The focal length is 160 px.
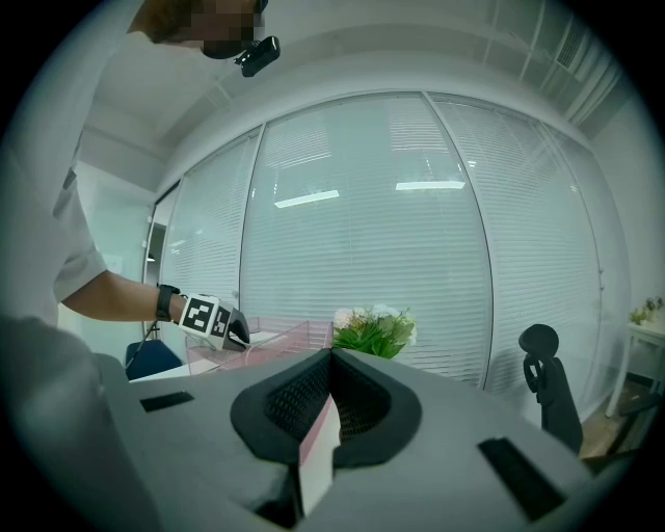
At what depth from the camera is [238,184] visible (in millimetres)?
835

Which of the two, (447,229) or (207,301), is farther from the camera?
(447,229)

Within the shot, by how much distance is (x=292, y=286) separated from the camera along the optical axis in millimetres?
630

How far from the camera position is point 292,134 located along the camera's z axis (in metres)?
0.79

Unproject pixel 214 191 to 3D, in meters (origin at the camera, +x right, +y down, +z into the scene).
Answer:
(-0.847, -0.527, 0.903)

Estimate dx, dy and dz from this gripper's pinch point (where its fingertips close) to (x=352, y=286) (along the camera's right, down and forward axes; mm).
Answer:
(79, 24, 466)

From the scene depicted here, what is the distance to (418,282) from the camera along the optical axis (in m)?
0.52

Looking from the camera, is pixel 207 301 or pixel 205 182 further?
pixel 205 182

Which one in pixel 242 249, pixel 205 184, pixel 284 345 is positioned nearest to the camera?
pixel 284 345

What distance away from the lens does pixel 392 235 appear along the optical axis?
56.6 centimetres

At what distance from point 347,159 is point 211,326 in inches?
31.60

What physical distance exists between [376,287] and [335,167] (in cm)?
57.3

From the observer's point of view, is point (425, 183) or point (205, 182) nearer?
point (425, 183)

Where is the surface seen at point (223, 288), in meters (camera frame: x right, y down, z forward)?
(-0.581, 0.122, 0.732)

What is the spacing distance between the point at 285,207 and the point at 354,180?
13.52 inches

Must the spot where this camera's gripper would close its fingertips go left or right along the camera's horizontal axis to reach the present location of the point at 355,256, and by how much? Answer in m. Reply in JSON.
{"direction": "right", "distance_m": 0.092}

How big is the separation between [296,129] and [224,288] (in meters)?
1.04

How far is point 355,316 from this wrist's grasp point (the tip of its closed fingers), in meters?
0.35

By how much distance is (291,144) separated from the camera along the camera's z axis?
0.77 m

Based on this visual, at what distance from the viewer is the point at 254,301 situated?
666mm

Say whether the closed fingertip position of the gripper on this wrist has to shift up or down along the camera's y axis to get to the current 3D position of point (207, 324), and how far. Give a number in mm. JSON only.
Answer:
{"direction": "down", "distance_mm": 46}

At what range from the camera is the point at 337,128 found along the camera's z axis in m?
0.72

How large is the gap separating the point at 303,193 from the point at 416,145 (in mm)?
592

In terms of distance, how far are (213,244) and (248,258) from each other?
338 mm

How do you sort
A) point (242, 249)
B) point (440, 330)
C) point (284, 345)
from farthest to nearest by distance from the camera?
point (242, 249) → point (440, 330) → point (284, 345)

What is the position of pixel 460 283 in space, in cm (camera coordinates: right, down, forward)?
(46.4, 6.5, 47.8)

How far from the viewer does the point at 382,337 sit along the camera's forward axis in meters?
0.37
